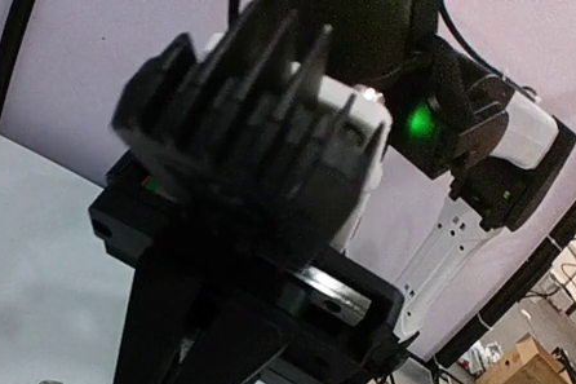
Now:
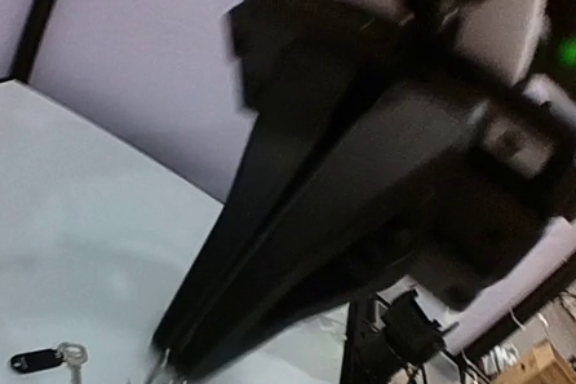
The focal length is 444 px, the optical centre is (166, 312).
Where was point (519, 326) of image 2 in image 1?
[488, 328]
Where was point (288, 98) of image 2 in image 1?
moved
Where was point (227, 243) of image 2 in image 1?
moved
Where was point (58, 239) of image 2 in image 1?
[34, 284]
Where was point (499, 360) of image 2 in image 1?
[483, 358]
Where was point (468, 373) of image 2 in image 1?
[441, 377]
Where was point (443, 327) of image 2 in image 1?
[401, 340]
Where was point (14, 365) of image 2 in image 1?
out of view
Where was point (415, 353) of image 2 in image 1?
[378, 366]
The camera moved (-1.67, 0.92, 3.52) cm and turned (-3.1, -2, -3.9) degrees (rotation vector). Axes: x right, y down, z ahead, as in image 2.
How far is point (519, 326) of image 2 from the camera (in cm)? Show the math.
In image 1: (488, 328)
Lens distortion: too large to triangulate
Depth by eye ≈ 62.8 cm
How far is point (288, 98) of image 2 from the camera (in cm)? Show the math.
In image 1: it moved, so can't triangulate
Depth by eye ≈ 8.3 cm
